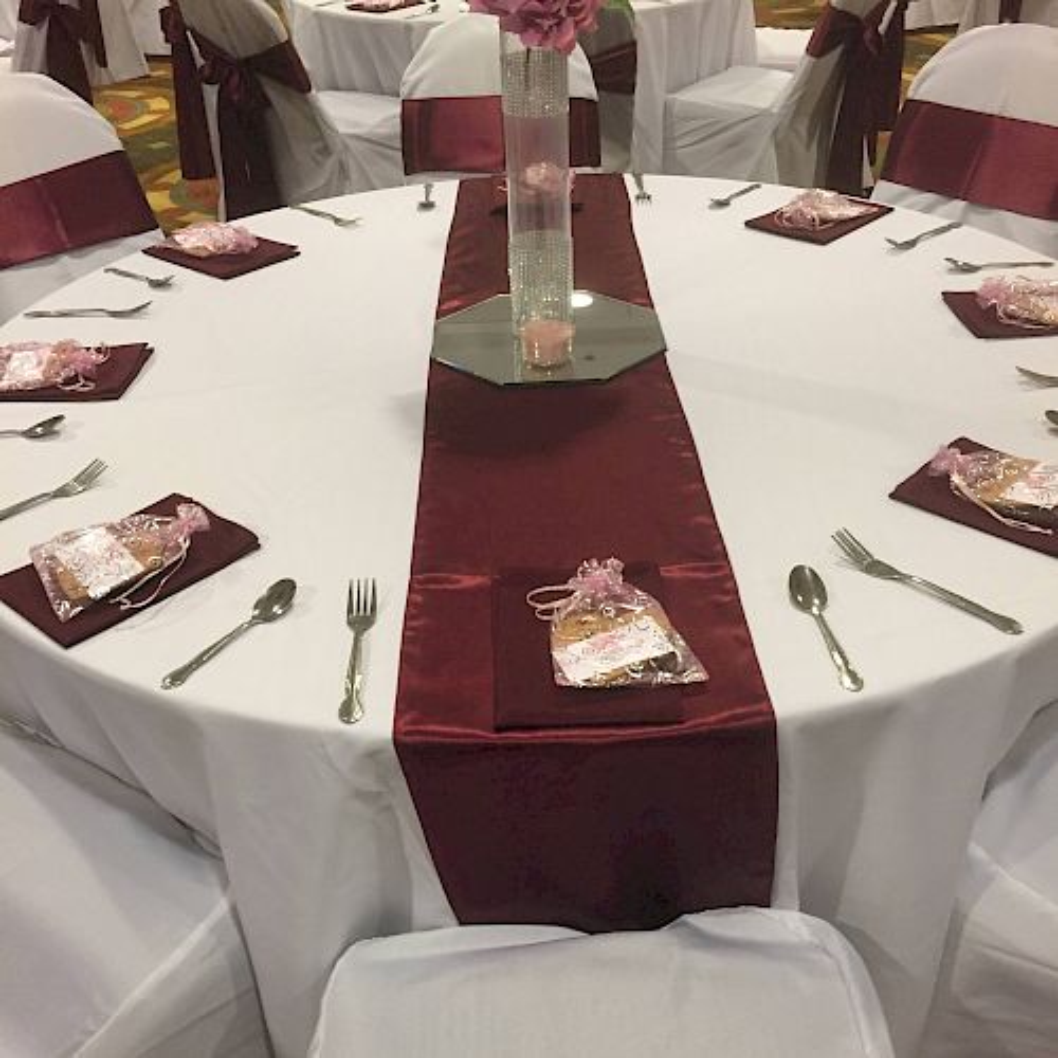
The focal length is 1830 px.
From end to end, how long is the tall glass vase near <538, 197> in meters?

0.42

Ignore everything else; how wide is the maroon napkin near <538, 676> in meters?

0.19

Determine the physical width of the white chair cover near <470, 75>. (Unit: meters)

0.38

